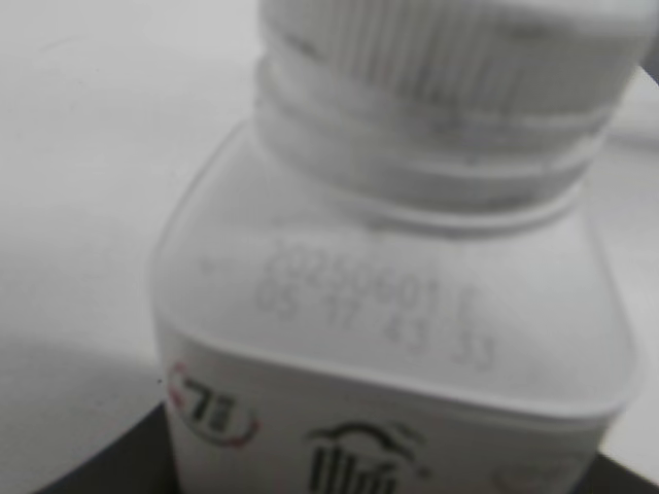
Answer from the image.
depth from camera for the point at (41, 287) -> About 6.7 in from the camera.
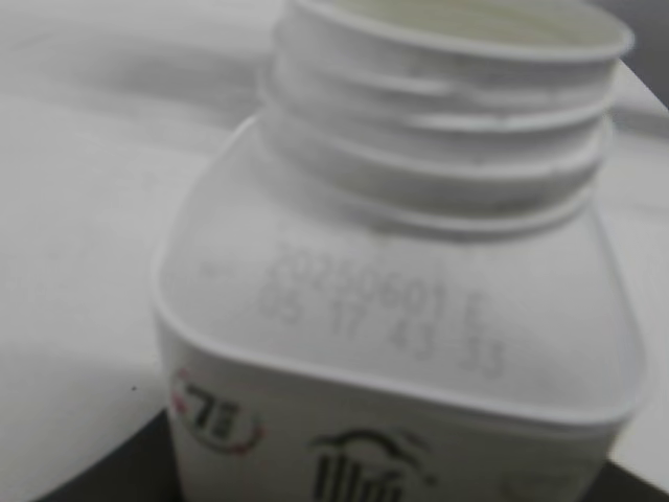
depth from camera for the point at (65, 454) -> About 5.3 in from the camera.
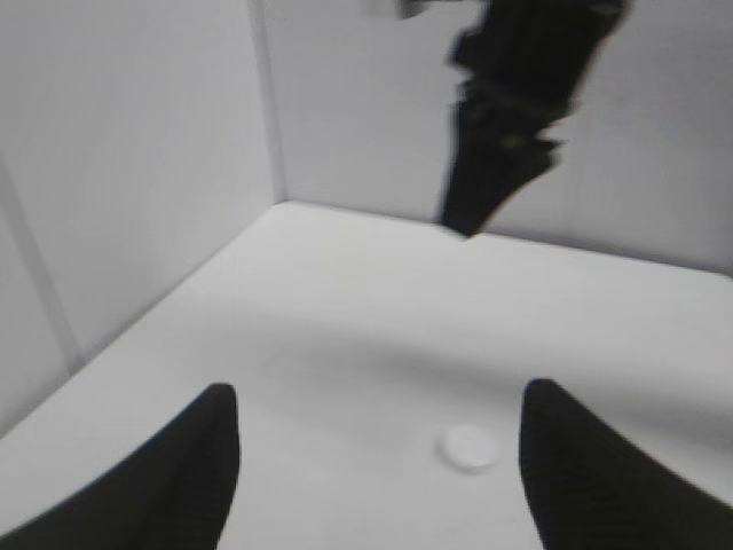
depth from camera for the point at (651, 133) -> About 23.4 in from the camera.
